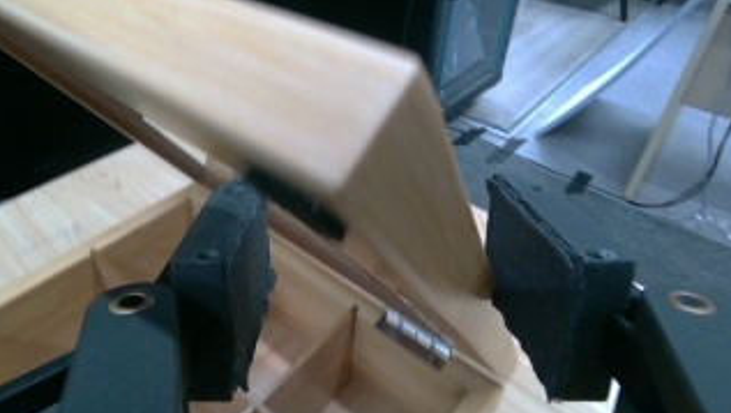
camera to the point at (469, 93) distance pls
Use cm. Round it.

Looks like 188 cm.

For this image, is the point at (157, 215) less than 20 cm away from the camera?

no

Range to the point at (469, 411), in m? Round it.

Maybe 0.22 m.

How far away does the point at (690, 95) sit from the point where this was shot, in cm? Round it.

135 cm from the camera.

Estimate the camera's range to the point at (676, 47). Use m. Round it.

Maybe 2.52 m.

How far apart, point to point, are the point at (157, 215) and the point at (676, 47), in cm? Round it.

Straight line: 289 cm.

